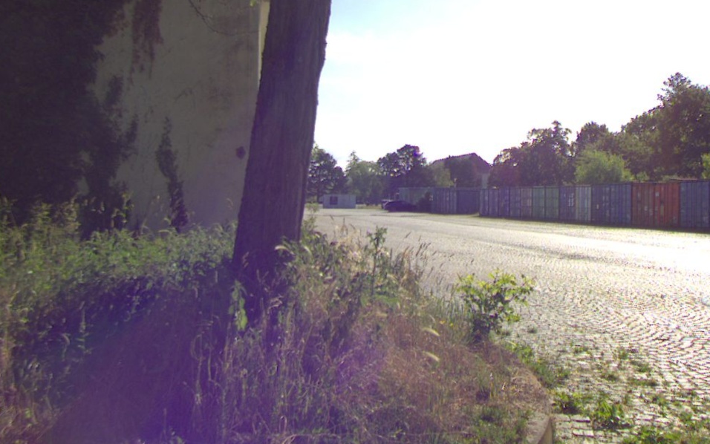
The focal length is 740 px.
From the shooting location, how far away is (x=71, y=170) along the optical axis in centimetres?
929

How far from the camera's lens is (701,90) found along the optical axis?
7119 cm

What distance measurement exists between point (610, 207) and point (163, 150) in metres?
42.5

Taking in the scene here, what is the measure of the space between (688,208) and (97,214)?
1452 inches

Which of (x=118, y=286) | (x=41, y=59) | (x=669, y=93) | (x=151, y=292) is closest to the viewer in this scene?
(x=151, y=292)

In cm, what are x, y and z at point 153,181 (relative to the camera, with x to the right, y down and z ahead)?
(-255, -50, 944)

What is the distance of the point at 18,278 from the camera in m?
5.40

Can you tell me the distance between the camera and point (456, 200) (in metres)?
78.7

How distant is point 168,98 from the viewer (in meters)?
9.46

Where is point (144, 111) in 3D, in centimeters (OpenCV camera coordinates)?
(-267, -136, 940)

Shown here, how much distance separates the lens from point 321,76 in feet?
17.2

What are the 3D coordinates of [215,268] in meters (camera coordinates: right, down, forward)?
(-0.86, 0.28, 4.62)

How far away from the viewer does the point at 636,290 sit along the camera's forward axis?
459 inches

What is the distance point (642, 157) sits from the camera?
7871 cm

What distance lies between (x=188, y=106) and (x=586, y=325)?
18.4 ft

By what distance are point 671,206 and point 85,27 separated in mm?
38341

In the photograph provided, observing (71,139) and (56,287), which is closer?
(56,287)

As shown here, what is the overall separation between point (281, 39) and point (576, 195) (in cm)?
4998

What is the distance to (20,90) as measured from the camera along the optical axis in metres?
8.82

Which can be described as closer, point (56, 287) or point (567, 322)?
point (56, 287)

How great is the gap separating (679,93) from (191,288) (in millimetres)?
76609

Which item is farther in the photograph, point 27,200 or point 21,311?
point 27,200

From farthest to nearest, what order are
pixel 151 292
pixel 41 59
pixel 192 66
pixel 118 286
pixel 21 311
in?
pixel 192 66
pixel 41 59
pixel 21 311
pixel 118 286
pixel 151 292
